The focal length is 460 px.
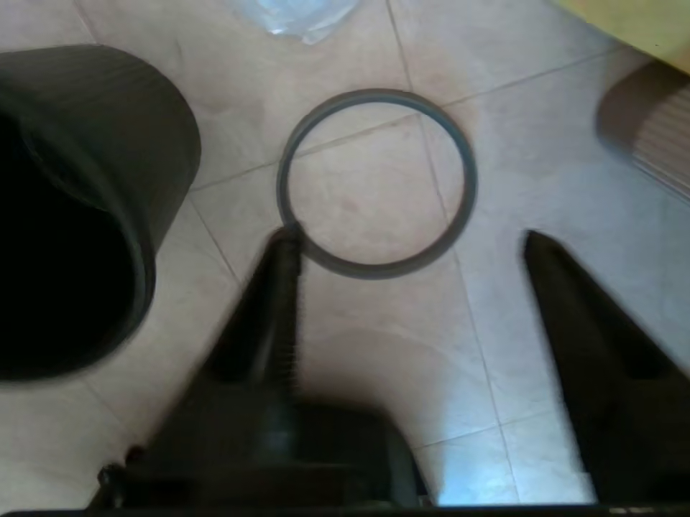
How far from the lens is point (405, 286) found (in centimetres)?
68.5

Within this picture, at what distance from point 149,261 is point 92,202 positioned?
1.000 ft

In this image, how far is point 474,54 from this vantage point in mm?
523

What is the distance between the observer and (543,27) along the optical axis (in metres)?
0.508

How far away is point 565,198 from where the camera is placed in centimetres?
61.9

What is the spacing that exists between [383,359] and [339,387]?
9.3cm

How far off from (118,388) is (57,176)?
370 mm

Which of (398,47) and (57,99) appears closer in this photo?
(57,99)

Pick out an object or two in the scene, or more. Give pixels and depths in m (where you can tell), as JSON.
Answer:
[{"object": "hoop", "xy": [377, 95]}, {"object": "bin", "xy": [134, 143], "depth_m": 0.376}]

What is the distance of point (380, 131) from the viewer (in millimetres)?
570

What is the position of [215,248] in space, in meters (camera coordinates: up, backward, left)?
(0.014, -0.650, 0.177)

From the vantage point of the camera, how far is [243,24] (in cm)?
50.9

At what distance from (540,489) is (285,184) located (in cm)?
82.6

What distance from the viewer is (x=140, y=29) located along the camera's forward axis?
51.4cm

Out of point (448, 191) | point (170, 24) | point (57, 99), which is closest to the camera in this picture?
point (57, 99)

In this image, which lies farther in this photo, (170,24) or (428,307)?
(428,307)

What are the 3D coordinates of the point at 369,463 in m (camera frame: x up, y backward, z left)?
(-0.300, -0.673, -0.036)

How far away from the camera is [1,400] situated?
777 mm
